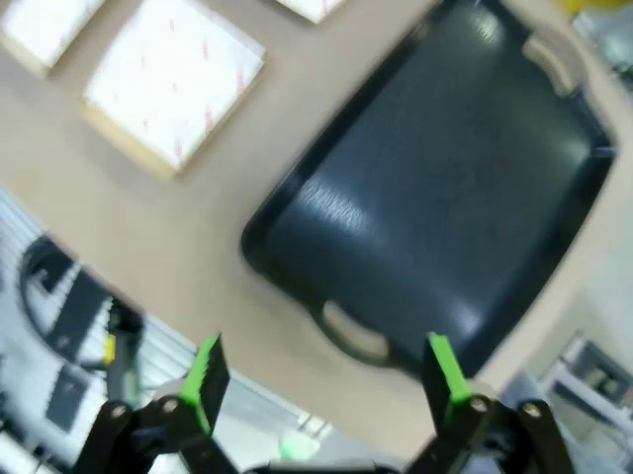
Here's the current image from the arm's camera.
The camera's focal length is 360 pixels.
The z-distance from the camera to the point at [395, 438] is 39.2cm.
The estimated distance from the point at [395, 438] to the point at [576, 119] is 45.3cm.
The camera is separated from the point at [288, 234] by 32.5cm.
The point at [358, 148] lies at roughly 31.7cm from the camera.
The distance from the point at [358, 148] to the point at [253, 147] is 9.5cm.
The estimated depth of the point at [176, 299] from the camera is 32.9cm.
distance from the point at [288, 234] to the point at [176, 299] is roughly 12.7cm
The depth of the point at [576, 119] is 34.1cm.
